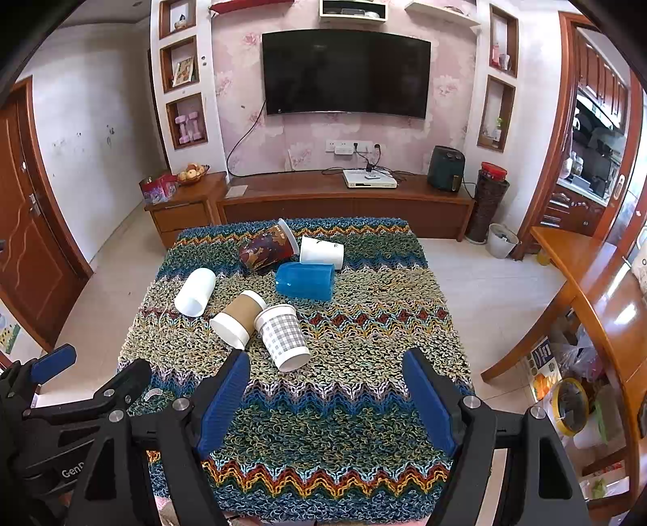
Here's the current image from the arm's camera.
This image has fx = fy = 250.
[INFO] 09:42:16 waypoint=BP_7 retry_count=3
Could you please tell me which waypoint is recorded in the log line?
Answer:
The waypoint is BP_7.
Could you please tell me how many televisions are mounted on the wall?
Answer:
There is one television mounted on the wall.
Report the depth value at the dark patterned cup located at (x=267, y=245). Use cm.
Answer:
48.7 centimeters.
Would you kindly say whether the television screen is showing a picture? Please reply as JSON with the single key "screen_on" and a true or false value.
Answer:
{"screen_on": false}
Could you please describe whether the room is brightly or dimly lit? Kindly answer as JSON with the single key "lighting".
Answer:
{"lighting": "bright"}
